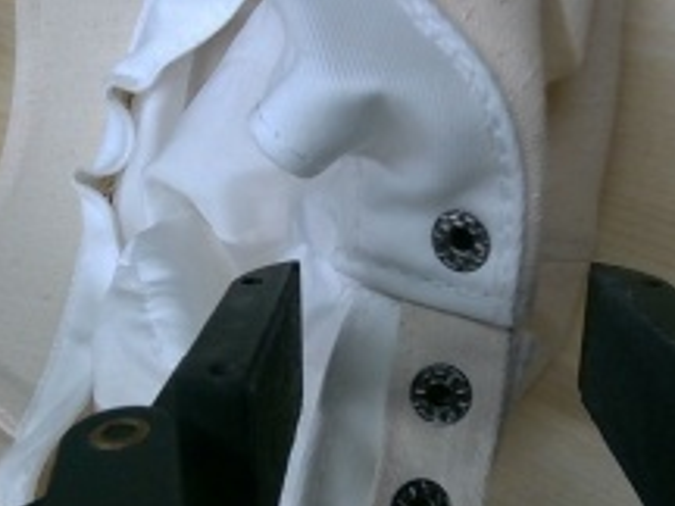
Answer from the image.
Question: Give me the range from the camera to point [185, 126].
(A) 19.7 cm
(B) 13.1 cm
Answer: (A) 19.7 cm

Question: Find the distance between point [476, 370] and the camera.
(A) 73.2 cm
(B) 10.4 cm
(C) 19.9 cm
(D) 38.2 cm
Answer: (B) 10.4 cm

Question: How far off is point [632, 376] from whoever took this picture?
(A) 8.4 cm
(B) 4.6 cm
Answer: (A) 8.4 cm

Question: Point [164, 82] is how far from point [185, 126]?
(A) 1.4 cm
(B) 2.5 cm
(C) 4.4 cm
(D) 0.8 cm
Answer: (B) 2.5 cm

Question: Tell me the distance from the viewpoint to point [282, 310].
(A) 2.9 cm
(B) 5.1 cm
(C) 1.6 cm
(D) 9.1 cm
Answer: (D) 9.1 cm

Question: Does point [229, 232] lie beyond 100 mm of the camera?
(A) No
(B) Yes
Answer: (B) Yes

